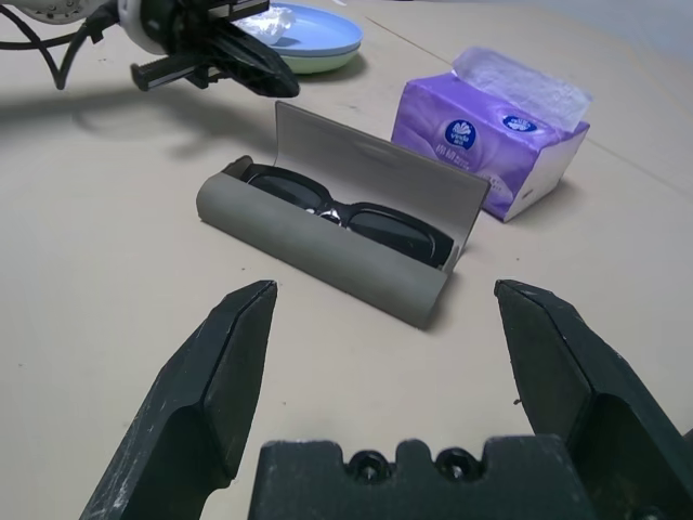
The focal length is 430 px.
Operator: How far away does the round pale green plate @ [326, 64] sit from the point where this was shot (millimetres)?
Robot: 470 mm
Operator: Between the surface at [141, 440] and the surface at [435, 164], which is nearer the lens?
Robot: the surface at [141, 440]
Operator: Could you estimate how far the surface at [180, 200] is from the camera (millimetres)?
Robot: 275 mm
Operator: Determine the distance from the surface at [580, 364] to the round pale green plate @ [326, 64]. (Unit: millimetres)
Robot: 458 mm
